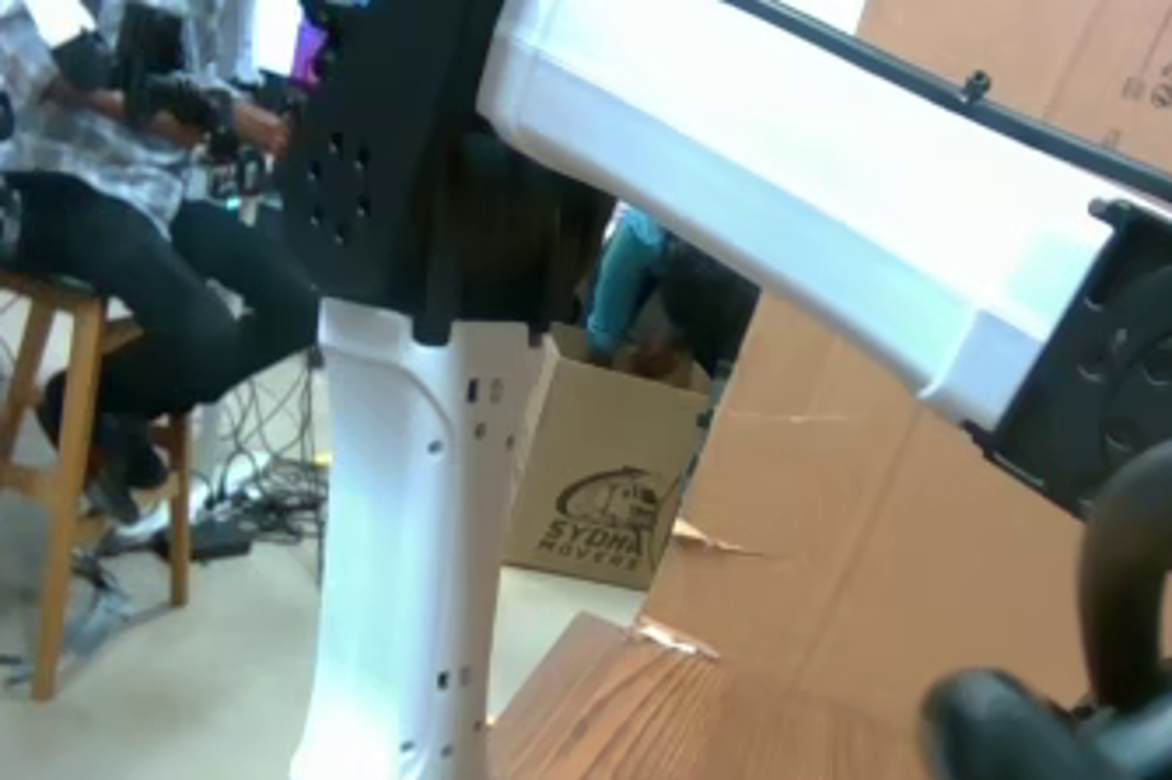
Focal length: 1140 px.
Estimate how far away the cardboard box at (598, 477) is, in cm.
328.8
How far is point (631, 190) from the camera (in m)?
0.300
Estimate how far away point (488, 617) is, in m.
0.414
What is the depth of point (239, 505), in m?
2.765
